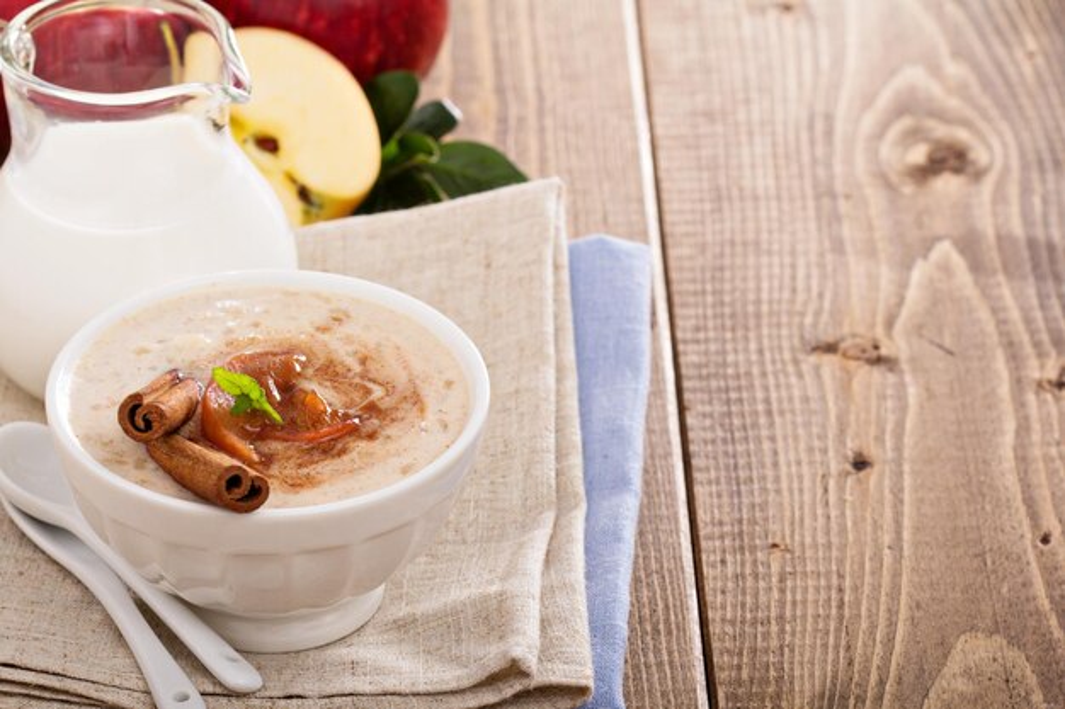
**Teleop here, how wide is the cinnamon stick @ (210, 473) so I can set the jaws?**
approximately 13 millimetres

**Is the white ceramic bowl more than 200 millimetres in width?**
no

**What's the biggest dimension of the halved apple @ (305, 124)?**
approximately 74 millimetres

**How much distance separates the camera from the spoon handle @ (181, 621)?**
approximately 731 millimetres

